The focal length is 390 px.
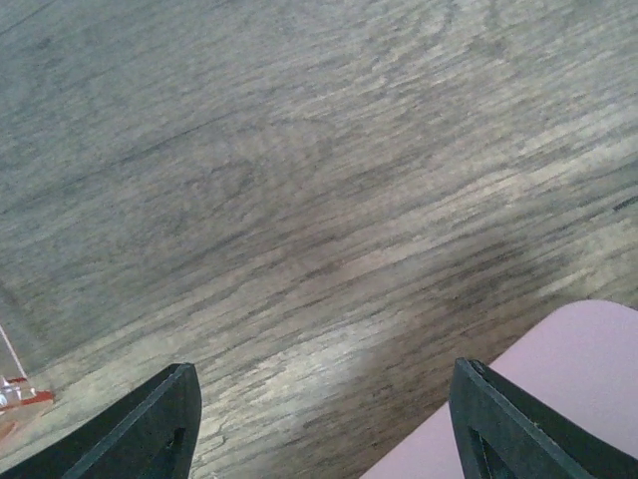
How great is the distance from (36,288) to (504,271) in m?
0.194

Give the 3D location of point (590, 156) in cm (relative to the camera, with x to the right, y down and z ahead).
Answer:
(10.2, -3.3, 14.7)

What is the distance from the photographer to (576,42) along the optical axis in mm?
148

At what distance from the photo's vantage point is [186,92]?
0.161 m

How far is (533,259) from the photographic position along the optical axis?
0.486ft

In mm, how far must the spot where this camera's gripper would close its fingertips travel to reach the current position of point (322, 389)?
64

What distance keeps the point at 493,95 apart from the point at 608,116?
43mm

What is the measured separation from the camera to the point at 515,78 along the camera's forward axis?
150mm

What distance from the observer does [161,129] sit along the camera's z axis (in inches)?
6.38

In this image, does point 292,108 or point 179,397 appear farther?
point 292,108

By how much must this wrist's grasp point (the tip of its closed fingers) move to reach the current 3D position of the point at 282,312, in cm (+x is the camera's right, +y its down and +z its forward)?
(-1.7, -0.7, 6.1)

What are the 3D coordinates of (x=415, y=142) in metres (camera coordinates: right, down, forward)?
(0.036, -0.039, 0.153)

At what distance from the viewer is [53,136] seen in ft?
0.546

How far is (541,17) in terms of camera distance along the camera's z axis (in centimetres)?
14.9

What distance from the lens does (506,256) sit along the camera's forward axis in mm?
149

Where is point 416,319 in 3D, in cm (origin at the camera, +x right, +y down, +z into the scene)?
(3.6, 3.0, 15.2)

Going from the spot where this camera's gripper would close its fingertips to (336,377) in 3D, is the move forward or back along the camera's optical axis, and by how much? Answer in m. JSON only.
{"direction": "forward", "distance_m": 0.059}

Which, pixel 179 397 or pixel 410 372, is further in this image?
pixel 410 372

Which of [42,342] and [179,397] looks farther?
[42,342]

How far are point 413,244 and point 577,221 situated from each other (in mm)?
63

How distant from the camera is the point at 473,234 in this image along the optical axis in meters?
0.150

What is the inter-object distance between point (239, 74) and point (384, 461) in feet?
0.542

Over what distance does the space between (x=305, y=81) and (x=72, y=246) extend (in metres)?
0.120

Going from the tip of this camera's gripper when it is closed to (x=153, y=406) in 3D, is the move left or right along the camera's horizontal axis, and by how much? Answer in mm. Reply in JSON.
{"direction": "left", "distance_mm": 32}

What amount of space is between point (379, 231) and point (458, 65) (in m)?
0.072
